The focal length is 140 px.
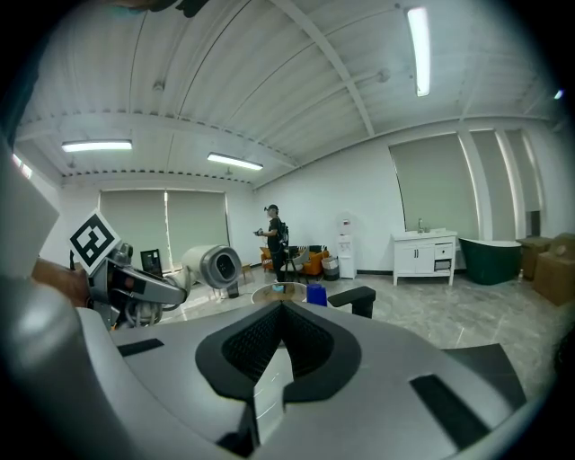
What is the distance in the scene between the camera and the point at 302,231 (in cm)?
331.1

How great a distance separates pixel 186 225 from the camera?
296.8 centimetres

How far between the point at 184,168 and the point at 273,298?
3.280 m

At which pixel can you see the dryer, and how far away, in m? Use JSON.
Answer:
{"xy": [216, 265], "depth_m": 0.190}

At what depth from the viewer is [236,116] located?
1.538 metres

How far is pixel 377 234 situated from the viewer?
2.251m

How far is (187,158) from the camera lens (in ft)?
7.208

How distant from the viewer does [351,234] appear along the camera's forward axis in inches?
94.65

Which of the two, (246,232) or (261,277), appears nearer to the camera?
(261,277)

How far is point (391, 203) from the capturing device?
2.064 meters

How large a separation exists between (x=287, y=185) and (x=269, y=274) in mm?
2343

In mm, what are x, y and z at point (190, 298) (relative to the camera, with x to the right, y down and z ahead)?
(-1789, 1232, 2081)

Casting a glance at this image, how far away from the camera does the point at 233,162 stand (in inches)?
87.64

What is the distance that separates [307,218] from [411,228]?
214.6cm

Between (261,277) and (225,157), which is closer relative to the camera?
(225,157)

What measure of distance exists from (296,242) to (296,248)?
0.187 metres

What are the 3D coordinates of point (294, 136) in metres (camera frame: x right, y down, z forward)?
(0.152, -1.789, 2.204)

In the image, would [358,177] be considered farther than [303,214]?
No
